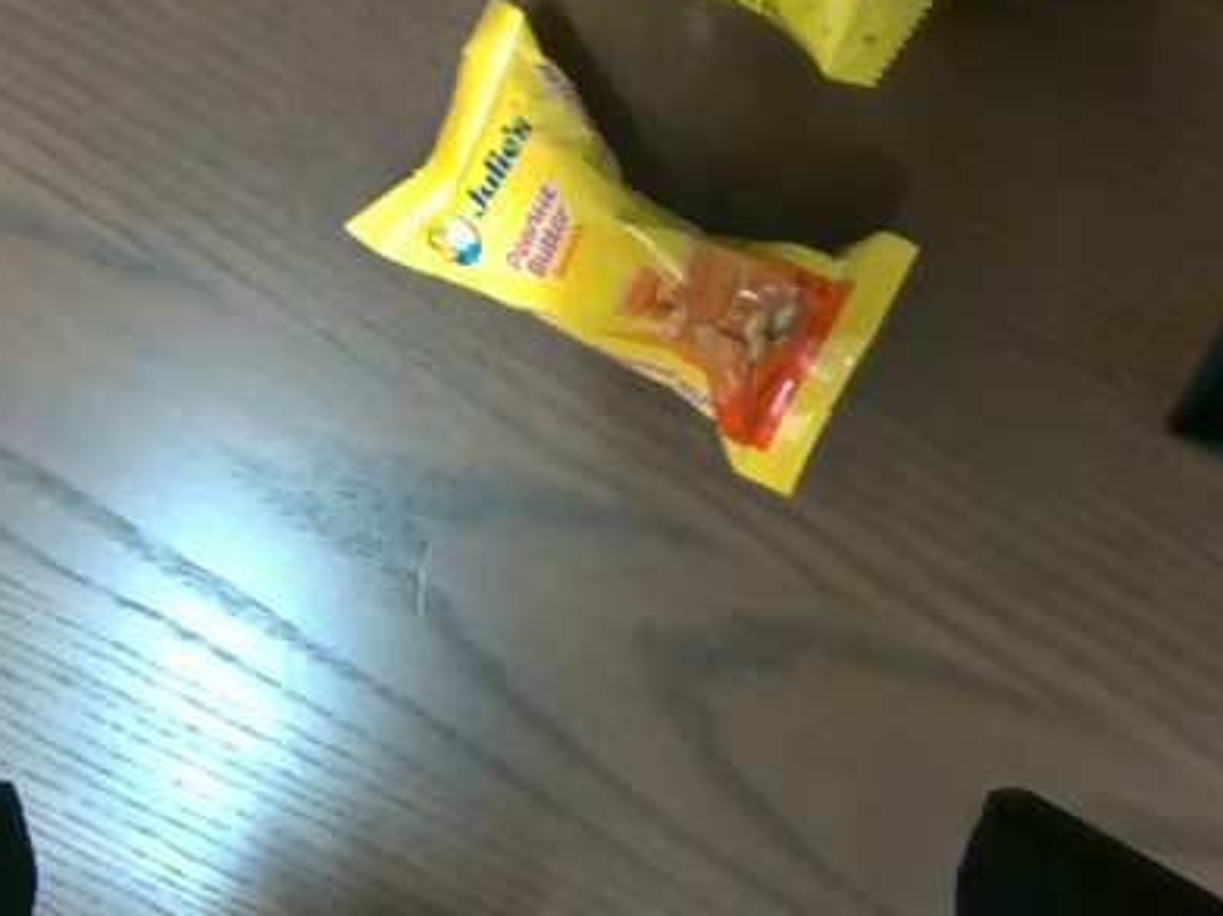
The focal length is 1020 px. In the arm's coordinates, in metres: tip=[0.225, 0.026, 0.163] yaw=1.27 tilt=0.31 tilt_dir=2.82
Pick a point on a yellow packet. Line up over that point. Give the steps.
Yellow packet: at (624, 264)
Where the gripper would land: (481, 512)
Offset right in the picture ≈ 0.031 m
Offset up in the picture ≈ 0.062 m
Picture right, in the arm's axes = (cos(yaw), sin(yaw)) = (cos(1.27), sin(1.27)) = (0.296, 0.955)
Picture up, in the arm's axes = (-sin(yaw), cos(yaw)) = (-0.955, 0.296)
Move = offset right * picture right + offset up * picture up = 0.031 * (0.296, 0.955) + 0.062 * (-0.955, 0.296) = (-0.050, 0.048) m
Goal = tip + move = (0.225, 0.026) + (-0.050, 0.048) = (0.175, 0.074) m
Distance to move = sqrt((-0.050)^2 + 0.048^2) = 0.069 m
Lined up before the move (within 0.02 m)? 0.069 >= 0.02, so no
